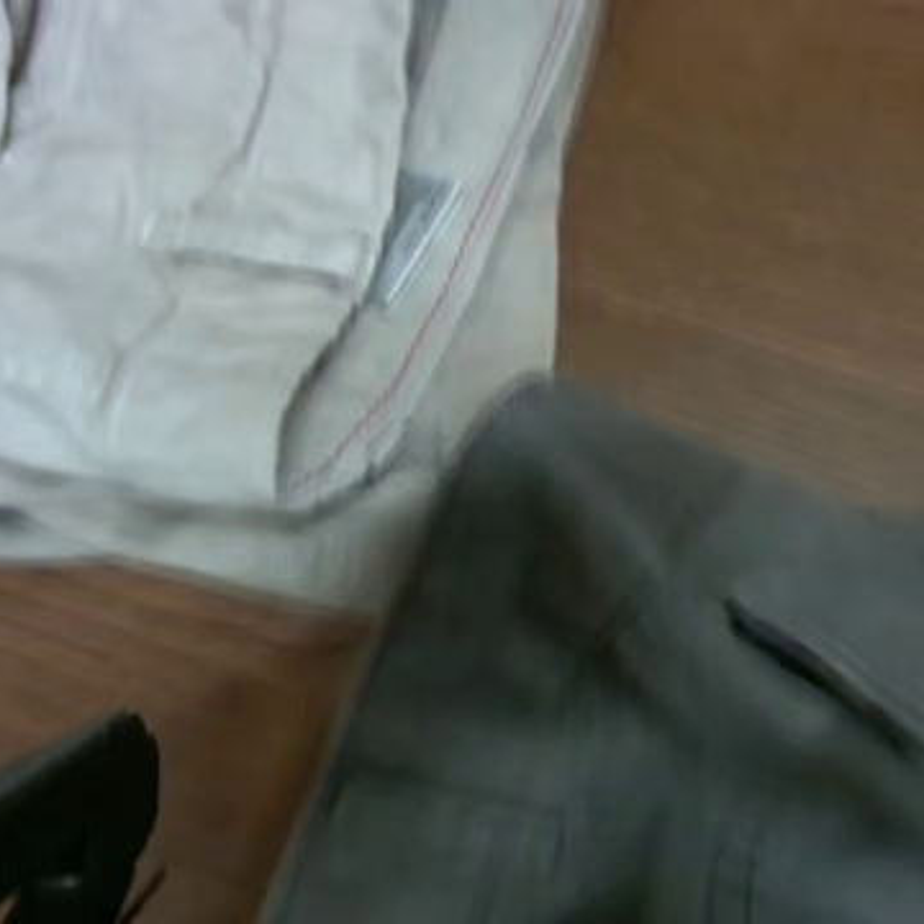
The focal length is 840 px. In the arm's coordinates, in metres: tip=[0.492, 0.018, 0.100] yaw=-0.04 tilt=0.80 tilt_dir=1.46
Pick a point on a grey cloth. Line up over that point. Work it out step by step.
Grey cloth: at (596, 771)
Where the gripper would land: (521, 757)
Offset right in the image: about 0.017 m
Offset up in the image: about -0.003 m
Image right, in the arm's axes = (cos(yaw), sin(yaw)) = (cos(-0.04), sin(-0.04)) = (0.999, -0.040)
Image up, in the arm's axes = (-sin(yaw), cos(yaw)) = (0.040, 0.999)
Move = offset right * image right + offset up * image up = 0.017 * (0.999, -0.040) + (-0.003) * (0.040, 0.999) = (0.017, -0.004) m
Goal = tip + move = (0.492, 0.018) + (0.017, -0.004) = (0.509, 0.014) m
Length of the move = sqrt(0.017^2 + (-0.004)^2) = 0.017 m
Lined up already (within 0.02 m)? 0.017 < 0.02, so yes
